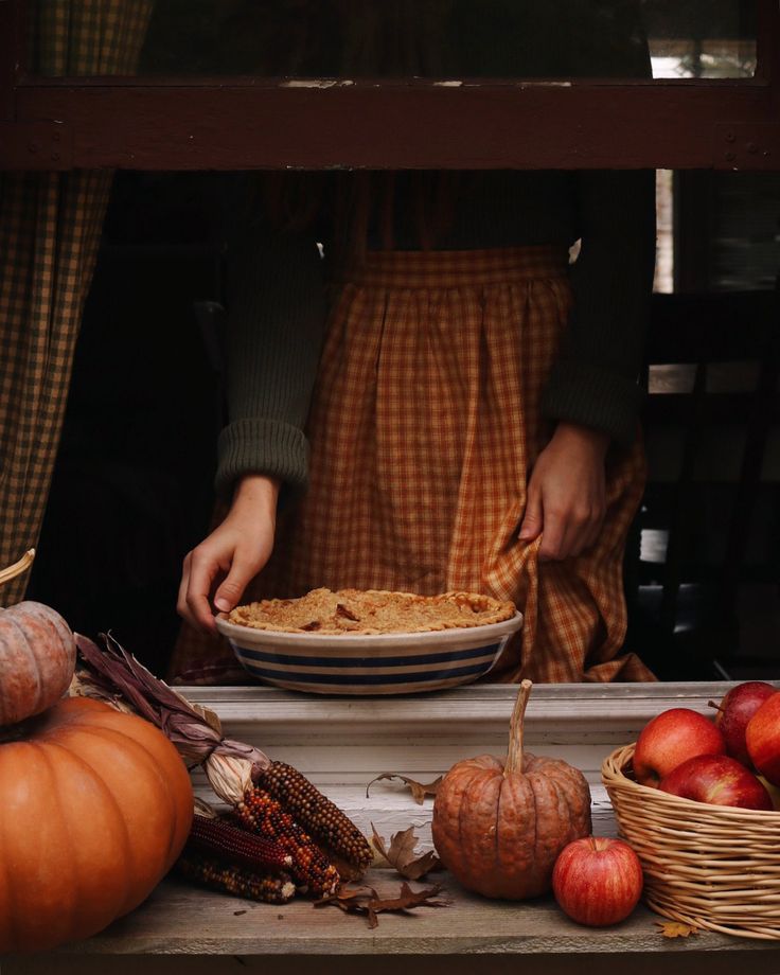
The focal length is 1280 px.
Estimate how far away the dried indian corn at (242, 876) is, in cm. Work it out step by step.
Opposite edges: (175, 865), (295, 894)
Physical size ~ 15.0 cm
Size in the image = sqrt((295 - 175)**2 + (894 - 865)**2) = 123 px
Depth = focal length * physical size / size in the image = 1280 * 15.0 / 123 = 156.1 cm
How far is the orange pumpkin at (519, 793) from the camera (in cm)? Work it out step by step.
Opposite edges: (528, 682), (491, 898)
Physical size ~ 25.7 cm
Size in the image = sqrt((528 - 491)**2 + (898 - 682)**2) = 219 px
Depth = focal length * physical size / size in the image = 1280 * 25.7 / 219 = 150.2 cm
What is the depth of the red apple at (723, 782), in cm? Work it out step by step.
Opposite edges: (658, 786), (771, 799)
Physical size ~ 13.0 cm
Size in the image = sqrt((771 - 658)**2 + (799 - 786)**2) = 114 px
Depth = focal length * physical size / size in the image = 1280 * 13.0 / 114 = 146.0 cm
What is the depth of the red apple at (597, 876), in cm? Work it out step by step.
Opposite edges: (597, 837), (597, 928)
Physical size ~ 10.3 cm
Size in the image = 928 - 837 = 91 px
Depth = focal length * physical size / size in the image = 1280 * 10.3 / 91 = 144.9 cm
